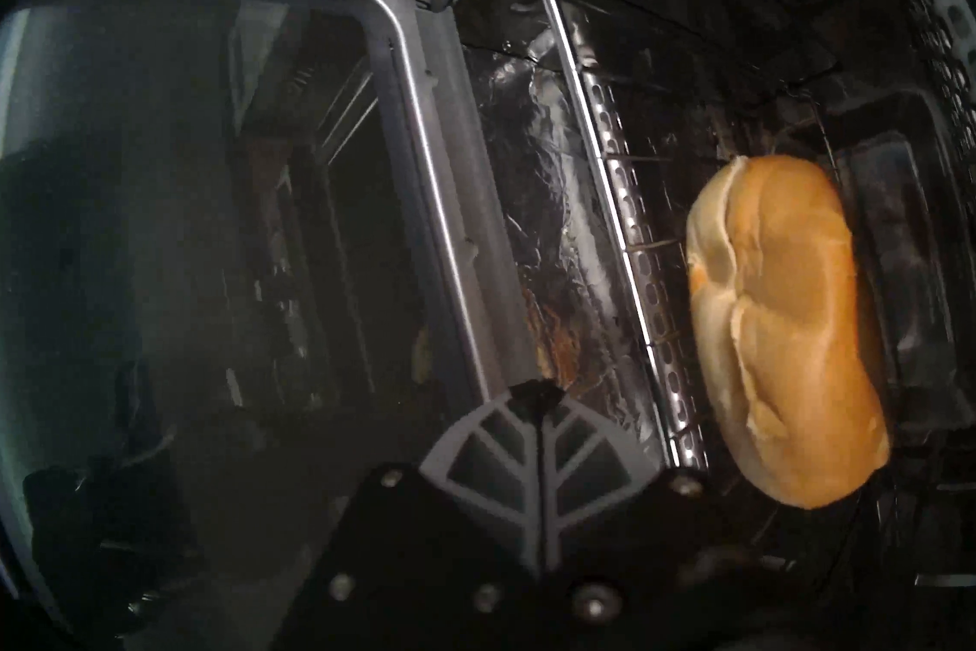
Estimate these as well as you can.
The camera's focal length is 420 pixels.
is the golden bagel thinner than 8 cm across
Yep
